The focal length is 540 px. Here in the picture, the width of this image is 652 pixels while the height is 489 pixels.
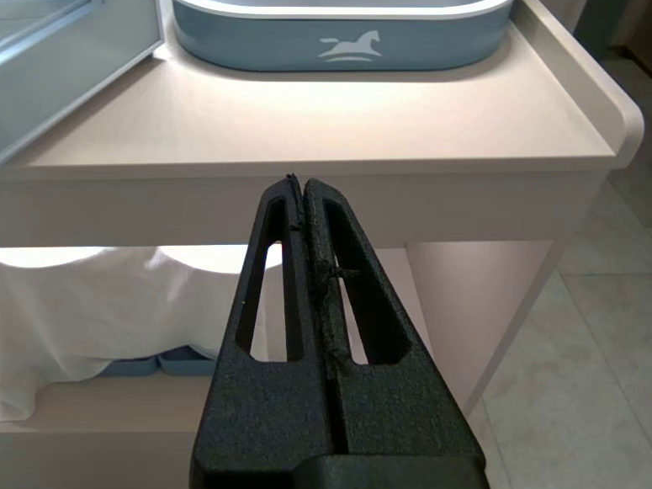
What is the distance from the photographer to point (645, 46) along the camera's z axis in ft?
7.668

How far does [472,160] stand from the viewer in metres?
0.432

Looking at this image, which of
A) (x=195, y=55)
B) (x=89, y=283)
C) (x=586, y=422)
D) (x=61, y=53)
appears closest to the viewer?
(x=61, y=53)

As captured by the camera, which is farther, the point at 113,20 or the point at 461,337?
the point at 461,337

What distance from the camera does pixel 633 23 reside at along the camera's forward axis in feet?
7.788

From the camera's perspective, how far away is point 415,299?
954mm

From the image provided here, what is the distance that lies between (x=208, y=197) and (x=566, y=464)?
1103mm

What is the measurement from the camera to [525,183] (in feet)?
1.513

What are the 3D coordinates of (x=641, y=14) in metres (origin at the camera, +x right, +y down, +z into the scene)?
(1.262, -0.931, 2.345)

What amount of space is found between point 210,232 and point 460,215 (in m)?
0.213

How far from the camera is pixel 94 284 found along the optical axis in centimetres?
66.8

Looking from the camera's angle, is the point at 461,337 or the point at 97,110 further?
the point at 461,337

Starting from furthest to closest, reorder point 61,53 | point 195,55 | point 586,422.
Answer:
point 586,422 > point 195,55 > point 61,53

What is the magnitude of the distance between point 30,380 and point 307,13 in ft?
2.078

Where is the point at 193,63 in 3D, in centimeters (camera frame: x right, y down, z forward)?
(-12.6, -17.1, 50.1)

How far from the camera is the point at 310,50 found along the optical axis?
0.488 meters

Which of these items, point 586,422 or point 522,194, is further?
point 586,422

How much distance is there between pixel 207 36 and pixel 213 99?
2.70 inches

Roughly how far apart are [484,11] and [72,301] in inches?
22.54

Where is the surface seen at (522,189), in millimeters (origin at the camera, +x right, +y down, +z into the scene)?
(157, -45, 466)

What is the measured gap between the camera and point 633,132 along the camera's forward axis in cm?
43.6

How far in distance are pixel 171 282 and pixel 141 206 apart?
252 mm

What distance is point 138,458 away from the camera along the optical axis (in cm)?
81.6
